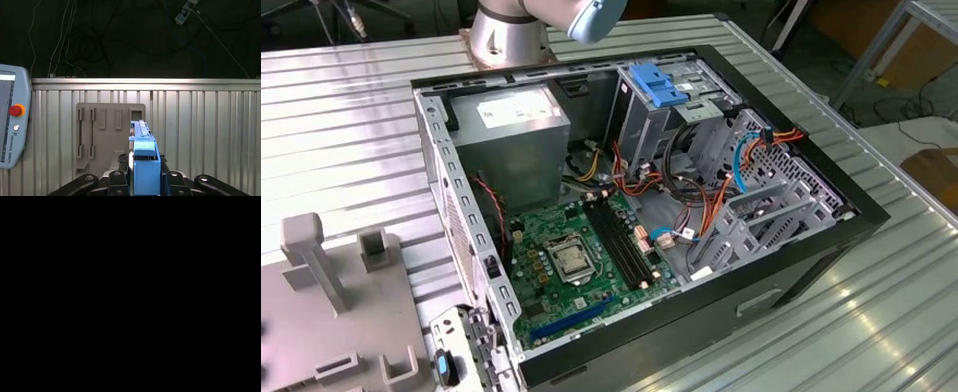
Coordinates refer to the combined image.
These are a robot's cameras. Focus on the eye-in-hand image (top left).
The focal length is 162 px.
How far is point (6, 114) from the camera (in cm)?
45.6
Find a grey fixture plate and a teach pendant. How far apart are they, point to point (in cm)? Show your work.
Grey fixture plate: at (102, 139), depth ≈ 48.2 cm
Teach pendant: at (10, 123), depth ≈ 45.4 cm
Difference across the image ≈ 26.3 cm
Depth difference = 48.2 − 45.4 = 2.8 cm
Straight-line distance = √(difference across the image² + depth difference²) = √(26.3² + 2.8²) = 26.4 cm
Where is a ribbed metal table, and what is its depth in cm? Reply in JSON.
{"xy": [204, 123], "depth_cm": 48.9}
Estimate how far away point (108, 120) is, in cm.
48.0
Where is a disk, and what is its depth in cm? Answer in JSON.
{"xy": [142, 149], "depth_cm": 12.6}
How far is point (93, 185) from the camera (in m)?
0.10
